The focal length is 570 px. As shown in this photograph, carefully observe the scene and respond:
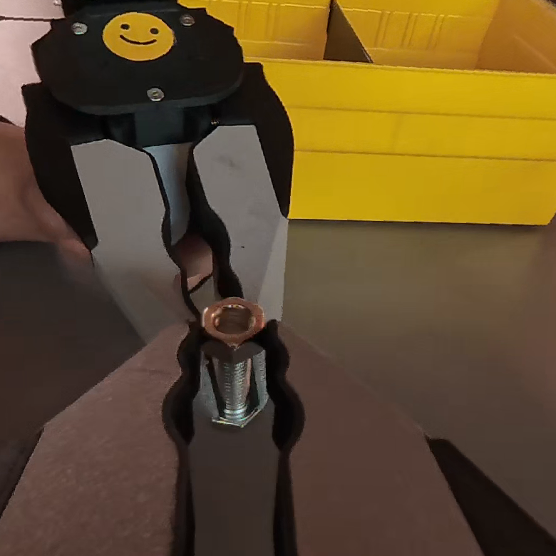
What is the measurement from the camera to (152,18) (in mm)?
232

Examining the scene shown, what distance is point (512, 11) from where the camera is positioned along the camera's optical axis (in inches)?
20.08

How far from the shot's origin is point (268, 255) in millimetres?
186

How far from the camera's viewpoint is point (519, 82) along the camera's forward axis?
13.81 inches

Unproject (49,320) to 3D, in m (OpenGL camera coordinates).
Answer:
(-0.121, -0.024, -0.294)

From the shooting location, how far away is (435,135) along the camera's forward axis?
1.206 feet

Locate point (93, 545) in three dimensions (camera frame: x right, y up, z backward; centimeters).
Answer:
(-2.5, -3.6, -6.9)

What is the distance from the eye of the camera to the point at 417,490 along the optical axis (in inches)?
3.26

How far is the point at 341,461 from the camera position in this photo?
0.289ft

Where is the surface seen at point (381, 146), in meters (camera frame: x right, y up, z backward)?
(0.059, 0.072, -0.367)

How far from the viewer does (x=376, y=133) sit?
36.1 centimetres

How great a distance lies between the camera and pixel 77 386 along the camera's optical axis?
0.260m
